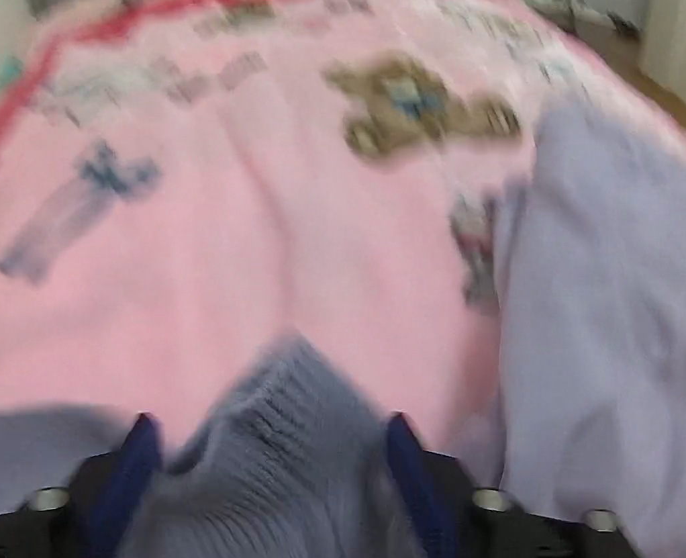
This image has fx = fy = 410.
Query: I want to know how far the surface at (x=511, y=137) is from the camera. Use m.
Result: It's about 0.350 m away.
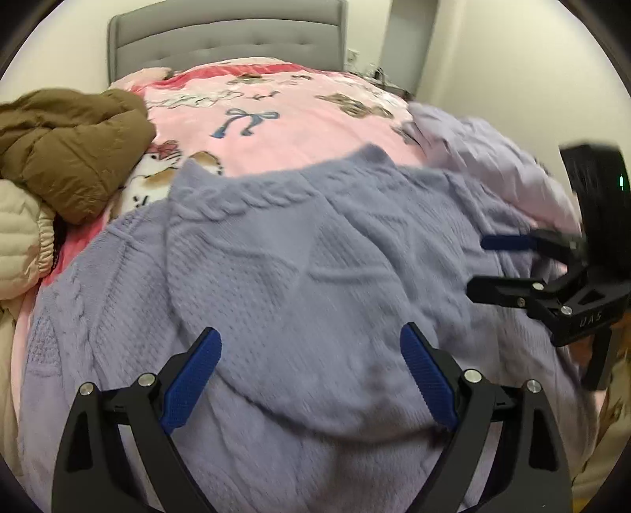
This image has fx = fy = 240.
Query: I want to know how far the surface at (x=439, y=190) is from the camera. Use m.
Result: It's about 0.307 m away.
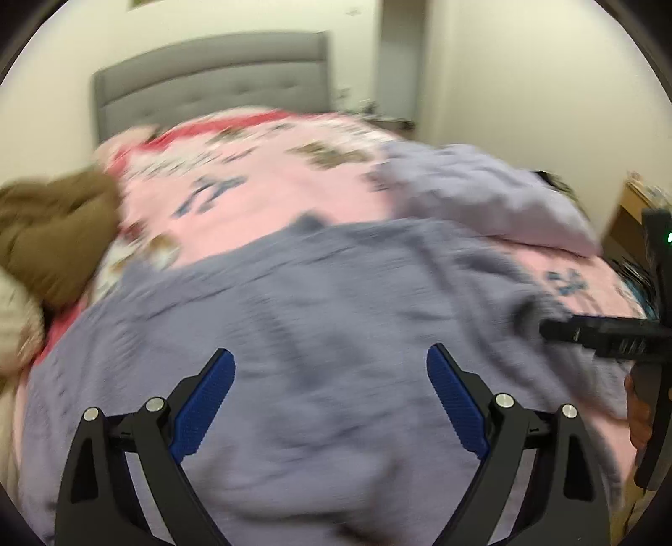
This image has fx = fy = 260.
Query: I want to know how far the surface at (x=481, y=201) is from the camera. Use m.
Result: It's about 0.340 m away.
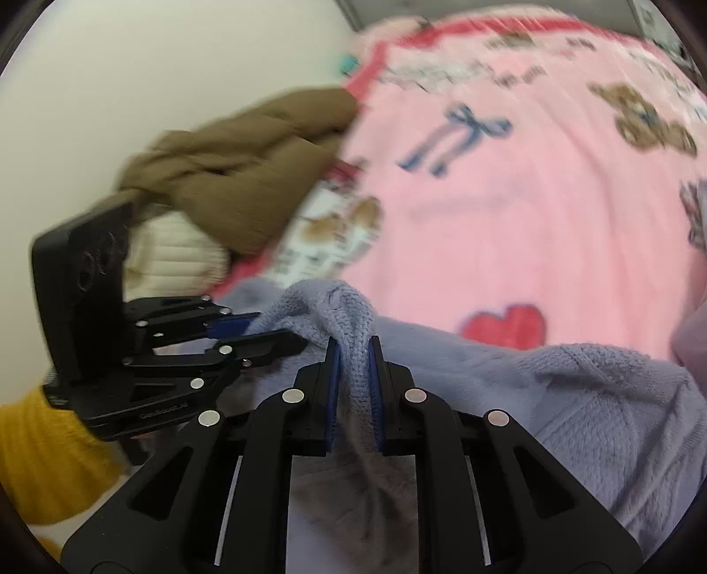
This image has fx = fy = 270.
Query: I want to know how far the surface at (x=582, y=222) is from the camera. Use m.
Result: It's about 0.180 m away.
